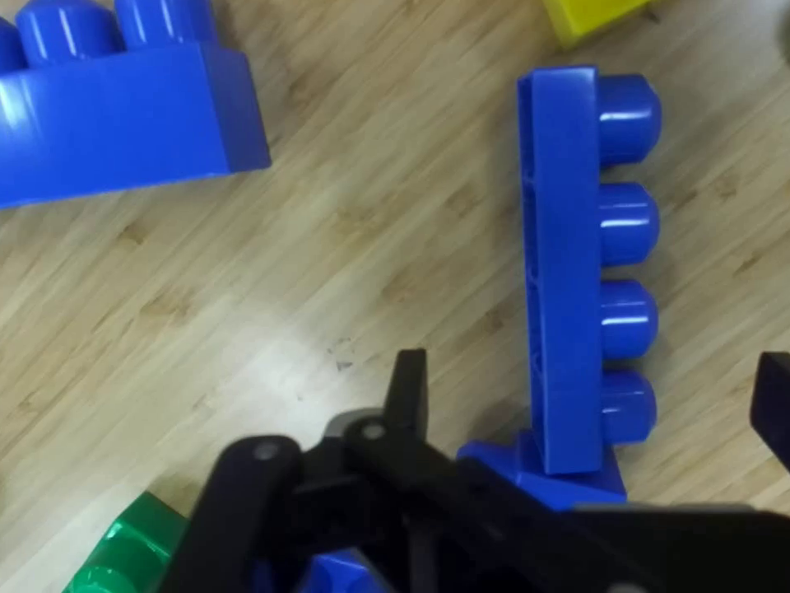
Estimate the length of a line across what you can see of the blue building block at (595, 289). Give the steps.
Physical size ≈ 11.8 cm
Opposite edges: (588, 67), (601, 467)
Size in the image = √((601 − 588)² + (467 − 67)²) = 400 px
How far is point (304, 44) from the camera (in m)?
0.19
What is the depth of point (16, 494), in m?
0.25
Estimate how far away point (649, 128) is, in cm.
16.6
